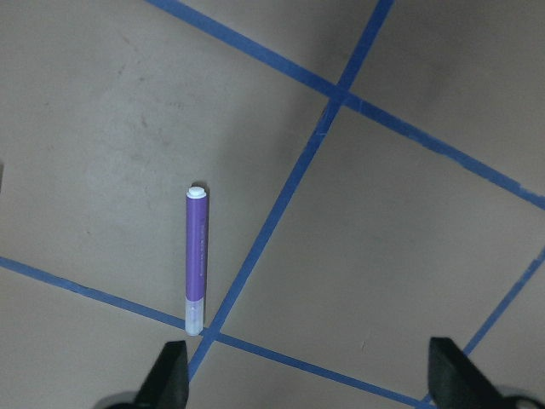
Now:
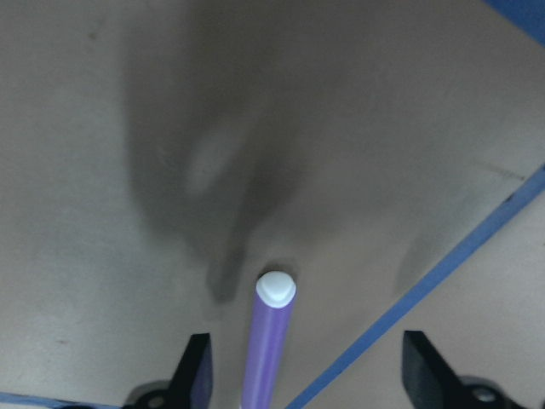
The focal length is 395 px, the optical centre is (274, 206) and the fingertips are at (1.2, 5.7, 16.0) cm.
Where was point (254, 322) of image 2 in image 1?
[188, 207]
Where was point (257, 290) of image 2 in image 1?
[187, 193]
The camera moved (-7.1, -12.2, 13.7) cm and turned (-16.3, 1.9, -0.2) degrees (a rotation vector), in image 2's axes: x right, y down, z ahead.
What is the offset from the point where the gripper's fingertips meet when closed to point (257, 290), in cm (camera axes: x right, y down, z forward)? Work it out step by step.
Same point in image 1: (187, 193)
Lens distortion: small
With the camera's turn undone = (187, 193) rotated by (16.3, -1.9, 0.2) degrees = (168, 75)
Shift in y = 75 - 290 = -215 px
Pixels from centre = 75 - 206 = -131 px
Depth = (focal length · move down - pixels from centre · move ahead) / shift = (395 · (-12.2) - (-131) · 13.7) / (-215) = (-4819 - (-1794.7)) / (-215) = -3024.3 / (-215) = 14.1 cm
Right of the camera = (x - centre x) · depth / focal length = (257 - 274) · 14.1 / 395 = -0.6 cm
Down from the camera = (y - centre y) · depth / focal length = (290 - 206) · 14.1 / 395 = 3.0 cm
Offset = (right, down, depth) - fingertips = (-0.6, 3.0, 14.1) - (1.2, 5.7, 16.0) = (-1.8, -2.7, -1.9) cm
If I closed now, would that point be between the fingertips? no
